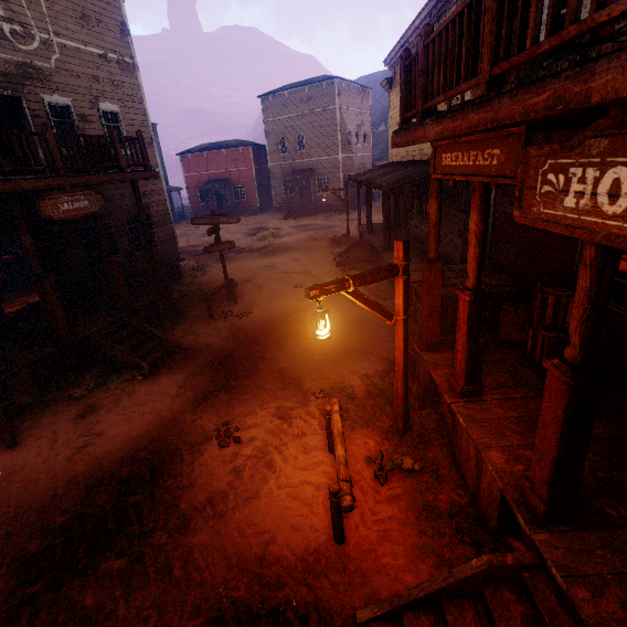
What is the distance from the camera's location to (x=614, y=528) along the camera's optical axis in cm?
351

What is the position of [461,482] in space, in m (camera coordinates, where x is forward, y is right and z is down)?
(5.26, 2.14, 2.44)

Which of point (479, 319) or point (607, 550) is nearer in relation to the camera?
point (607, 550)

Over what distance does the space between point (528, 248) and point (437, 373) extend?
4.14 metres

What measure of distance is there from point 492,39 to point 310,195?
1607 inches

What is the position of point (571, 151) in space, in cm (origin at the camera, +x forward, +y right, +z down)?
(205, 147, -93)

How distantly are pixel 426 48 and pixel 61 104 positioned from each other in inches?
474

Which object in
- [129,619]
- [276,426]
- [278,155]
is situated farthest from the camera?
[278,155]

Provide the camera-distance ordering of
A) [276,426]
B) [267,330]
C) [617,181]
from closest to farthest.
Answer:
[617,181], [276,426], [267,330]

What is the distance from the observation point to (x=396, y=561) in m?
4.32

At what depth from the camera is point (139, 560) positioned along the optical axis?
4.57m

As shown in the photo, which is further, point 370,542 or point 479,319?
point 479,319

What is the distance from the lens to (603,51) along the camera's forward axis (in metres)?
1.73

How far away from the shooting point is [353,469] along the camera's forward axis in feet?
18.5

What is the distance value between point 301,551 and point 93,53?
1605cm

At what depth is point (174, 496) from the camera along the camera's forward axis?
5428mm

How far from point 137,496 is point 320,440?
3.02 m

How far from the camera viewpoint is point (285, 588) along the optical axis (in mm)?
4126

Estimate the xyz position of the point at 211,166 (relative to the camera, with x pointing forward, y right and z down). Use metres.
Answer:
(36.68, -10.88, -15.72)

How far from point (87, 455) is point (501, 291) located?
8468 mm

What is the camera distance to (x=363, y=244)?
16.1 m

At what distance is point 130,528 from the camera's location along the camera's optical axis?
196 inches

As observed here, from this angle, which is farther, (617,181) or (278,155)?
(278,155)
